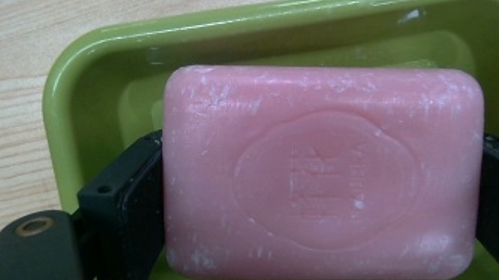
Question: At what distance from the camera does the pink soap bar appear? Answer in a sentence.
Answer: That's 7.0 cm.

Question: At what distance from the camera does the green soap dish appear? Answer in a sentence.
Answer: That's 8.8 cm.

Question: The pink soap bar — how wide is it in reality? Tell me briefly.
Answer: Best guess: 4.7 cm.

Question: How long does the pink soap bar measure from end to end? Answer in a sentence.
Answer: It measures roughly 7.1 cm.

